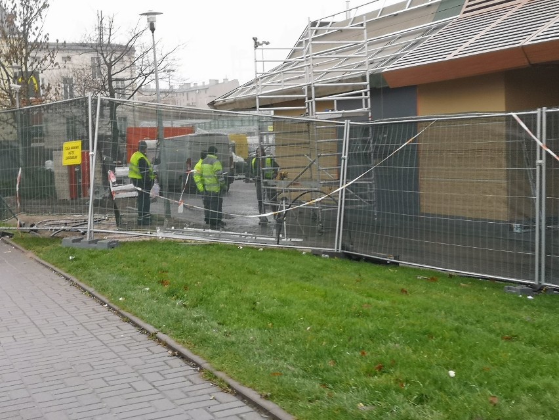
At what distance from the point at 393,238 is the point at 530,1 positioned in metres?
7.02

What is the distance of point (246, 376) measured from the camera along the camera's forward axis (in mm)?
5465

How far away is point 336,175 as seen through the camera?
37.7ft

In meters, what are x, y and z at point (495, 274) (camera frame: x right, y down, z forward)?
(2.80, 0.83, 8.87)

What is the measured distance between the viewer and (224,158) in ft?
39.8

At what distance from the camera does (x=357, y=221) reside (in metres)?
11.1

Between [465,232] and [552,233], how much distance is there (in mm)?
1248

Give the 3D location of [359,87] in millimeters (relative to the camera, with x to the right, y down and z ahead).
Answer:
(2004, -3067, 17219)

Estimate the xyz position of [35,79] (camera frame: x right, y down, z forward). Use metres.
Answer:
(-9.00, -4.82, 25.28)

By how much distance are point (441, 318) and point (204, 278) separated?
357cm

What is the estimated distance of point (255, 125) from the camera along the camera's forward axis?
39.7 feet

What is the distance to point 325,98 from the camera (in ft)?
53.6

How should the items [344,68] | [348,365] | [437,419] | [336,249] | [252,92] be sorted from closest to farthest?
1. [437,419]
2. [348,365]
3. [336,249]
4. [344,68]
5. [252,92]

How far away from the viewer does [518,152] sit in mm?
8531

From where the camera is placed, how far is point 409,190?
9.92 meters

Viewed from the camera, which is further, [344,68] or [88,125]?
[344,68]

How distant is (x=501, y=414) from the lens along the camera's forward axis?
14.1 ft

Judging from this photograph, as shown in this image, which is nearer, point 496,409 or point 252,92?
point 496,409

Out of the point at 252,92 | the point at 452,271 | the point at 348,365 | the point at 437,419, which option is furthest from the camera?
the point at 252,92

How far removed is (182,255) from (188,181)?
160cm

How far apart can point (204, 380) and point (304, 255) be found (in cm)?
600

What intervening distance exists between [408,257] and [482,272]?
136cm

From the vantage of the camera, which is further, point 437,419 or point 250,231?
point 250,231
